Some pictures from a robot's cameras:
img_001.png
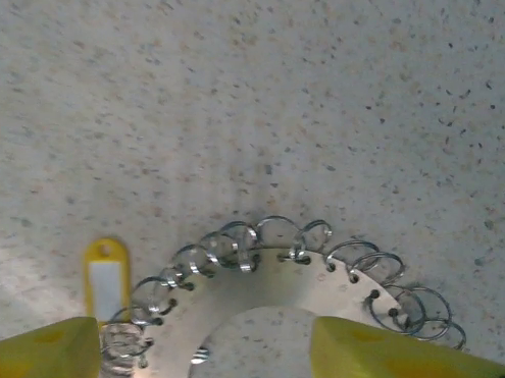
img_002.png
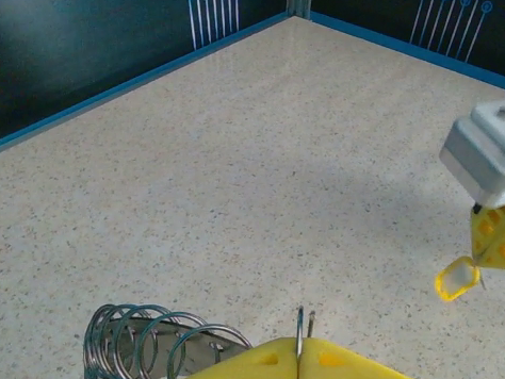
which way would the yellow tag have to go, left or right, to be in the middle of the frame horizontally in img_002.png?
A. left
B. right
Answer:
A
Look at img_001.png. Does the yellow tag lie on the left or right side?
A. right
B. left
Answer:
B
